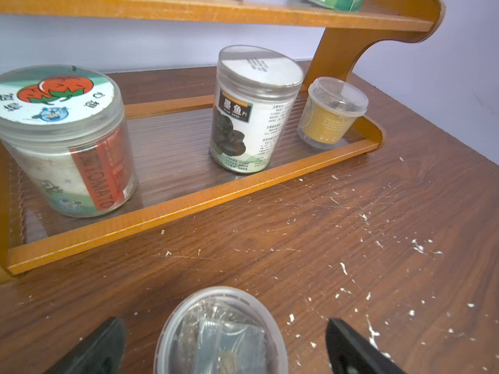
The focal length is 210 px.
Robot: what's my move to the tomato-lidded jar near (x=52, y=109) in my own frame, on all axes? Answer in a sentence. Answer: Relative to the gripper's fingertips, the tomato-lidded jar near (x=52, y=109) is positioned 11.1 centimeters left, 7.7 centimeters up and 8.5 centimeters forward.
